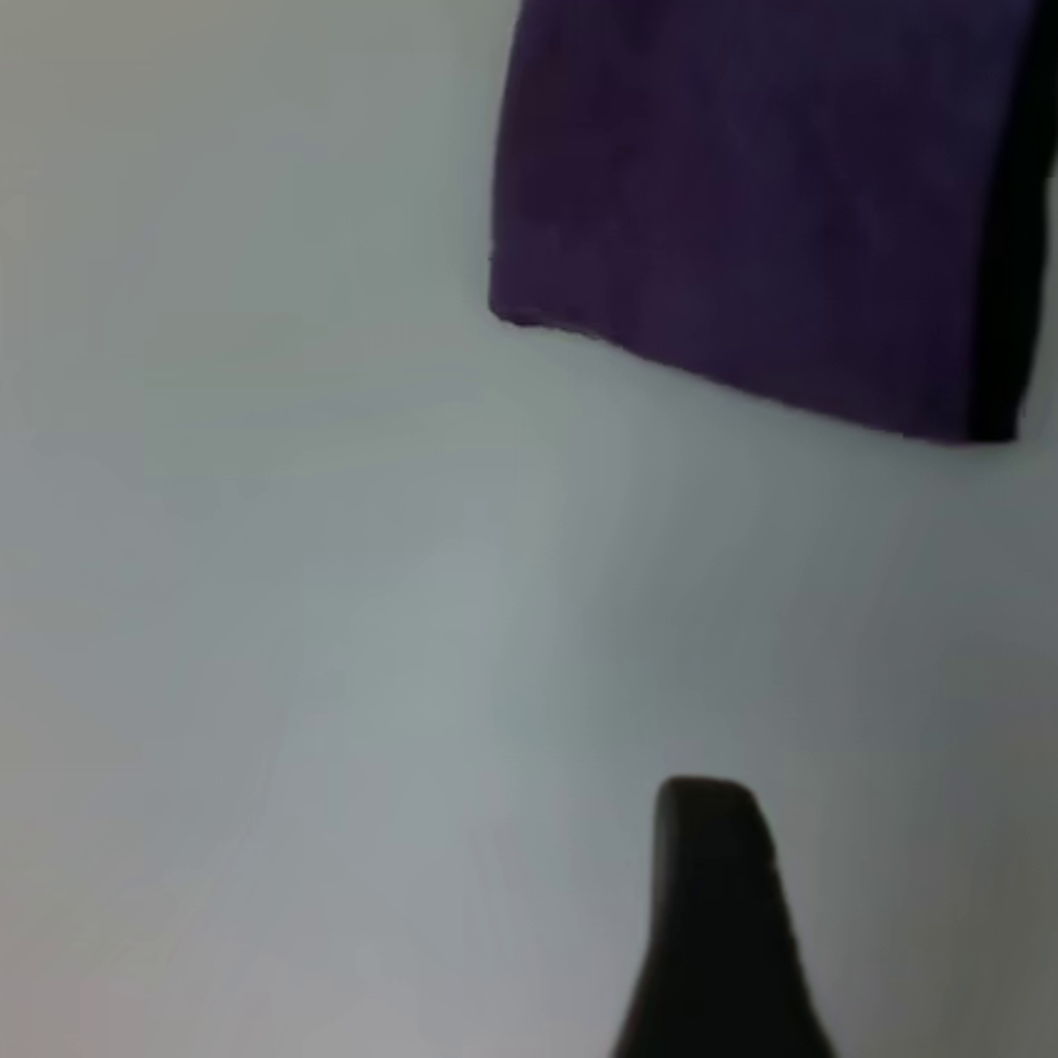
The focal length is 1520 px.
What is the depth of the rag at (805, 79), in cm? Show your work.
Actual size ~ 11.7 cm
Opposite edges: (523, 4), (1057, 147)
Size in pixels = sqrt((1057 - 523)**2 + (147 - 4)**2) = 553 px
Depth = focal length * actual size / size in pixels = 1520 * 11.7 / 553 = 32.2 cm
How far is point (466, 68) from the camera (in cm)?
33.9
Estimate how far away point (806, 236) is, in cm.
32.2
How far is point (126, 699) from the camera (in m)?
0.33
